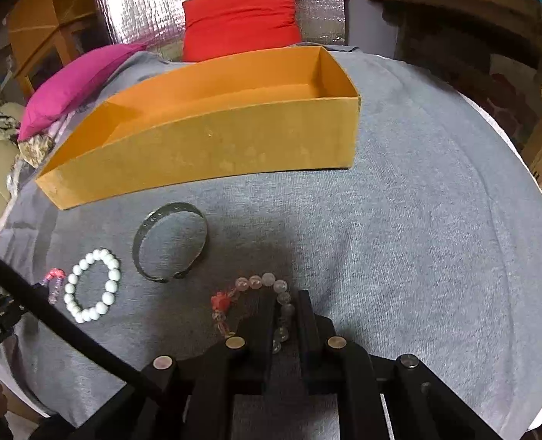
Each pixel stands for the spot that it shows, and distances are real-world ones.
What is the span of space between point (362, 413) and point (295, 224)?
0.402ft

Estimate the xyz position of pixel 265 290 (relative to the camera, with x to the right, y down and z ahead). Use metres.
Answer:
(-0.003, 0.039, 0.127)

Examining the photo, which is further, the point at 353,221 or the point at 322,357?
the point at 353,221

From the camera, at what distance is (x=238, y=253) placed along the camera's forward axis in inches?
5.77

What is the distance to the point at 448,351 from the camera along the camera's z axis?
0.090 m

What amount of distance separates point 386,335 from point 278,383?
0.205 ft

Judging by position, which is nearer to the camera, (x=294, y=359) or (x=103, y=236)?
(x=294, y=359)

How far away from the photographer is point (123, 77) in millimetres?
475

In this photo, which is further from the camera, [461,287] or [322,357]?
[461,287]

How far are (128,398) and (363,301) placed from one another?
0.119 m

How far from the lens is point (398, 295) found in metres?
0.116

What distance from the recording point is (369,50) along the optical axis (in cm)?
74.6

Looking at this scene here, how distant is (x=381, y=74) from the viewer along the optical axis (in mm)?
302

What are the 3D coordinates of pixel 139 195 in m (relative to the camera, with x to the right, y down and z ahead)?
(-0.125, -0.025, 0.199)

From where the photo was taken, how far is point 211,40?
1.956 ft

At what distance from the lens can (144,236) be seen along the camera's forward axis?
6.54 inches

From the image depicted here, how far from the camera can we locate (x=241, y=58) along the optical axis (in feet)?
0.881

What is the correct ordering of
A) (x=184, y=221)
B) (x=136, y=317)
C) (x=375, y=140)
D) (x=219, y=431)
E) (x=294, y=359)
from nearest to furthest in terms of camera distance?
(x=219, y=431) < (x=294, y=359) < (x=136, y=317) < (x=184, y=221) < (x=375, y=140)

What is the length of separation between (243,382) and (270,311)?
1.46 inches

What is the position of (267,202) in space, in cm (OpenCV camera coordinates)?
(-0.2, -1.2, 16.8)

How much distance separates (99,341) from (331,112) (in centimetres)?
22.5

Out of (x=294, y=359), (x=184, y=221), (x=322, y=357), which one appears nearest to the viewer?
(x=322, y=357)

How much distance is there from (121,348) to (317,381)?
0.429 ft
